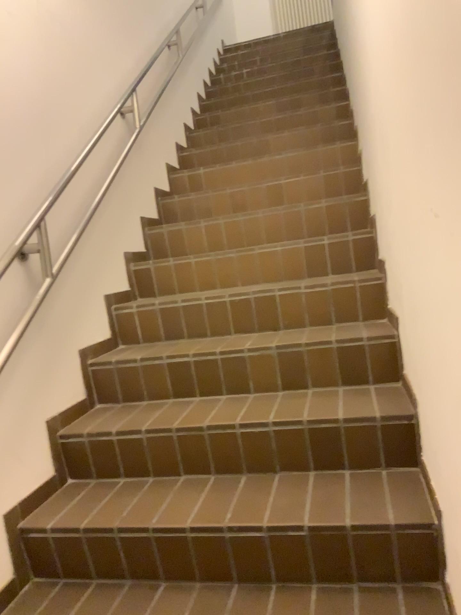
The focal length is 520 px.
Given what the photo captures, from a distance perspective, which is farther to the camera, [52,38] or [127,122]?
[127,122]

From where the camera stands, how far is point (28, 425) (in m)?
1.62

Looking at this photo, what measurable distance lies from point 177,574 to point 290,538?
1.13ft

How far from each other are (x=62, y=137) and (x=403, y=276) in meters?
1.42

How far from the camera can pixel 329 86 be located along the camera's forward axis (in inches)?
155

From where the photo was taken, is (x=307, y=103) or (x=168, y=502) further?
(x=307, y=103)

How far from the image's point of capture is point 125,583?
1.46 metres

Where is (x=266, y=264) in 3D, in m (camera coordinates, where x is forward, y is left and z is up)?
(2.40, -0.17, 0.17)

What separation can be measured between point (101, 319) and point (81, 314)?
18cm

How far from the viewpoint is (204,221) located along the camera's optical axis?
2818 millimetres

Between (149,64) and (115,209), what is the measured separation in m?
1.20

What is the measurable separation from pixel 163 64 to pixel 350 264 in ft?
6.67

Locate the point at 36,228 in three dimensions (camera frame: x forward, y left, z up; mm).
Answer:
(1781, 668, 251)

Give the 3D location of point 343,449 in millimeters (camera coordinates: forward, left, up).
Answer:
(1573, -348, -453)

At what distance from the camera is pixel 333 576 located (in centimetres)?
133

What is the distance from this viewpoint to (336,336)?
1.84m

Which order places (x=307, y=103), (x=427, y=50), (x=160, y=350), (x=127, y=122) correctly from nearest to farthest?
(x=427, y=50) < (x=160, y=350) < (x=127, y=122) < (x=307, y=103)

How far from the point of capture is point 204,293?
222cm

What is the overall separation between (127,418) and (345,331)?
0.84 m

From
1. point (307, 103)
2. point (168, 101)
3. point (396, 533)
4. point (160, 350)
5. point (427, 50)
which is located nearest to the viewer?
point (427, 50)

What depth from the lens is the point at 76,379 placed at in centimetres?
196

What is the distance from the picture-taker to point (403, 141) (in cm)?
115
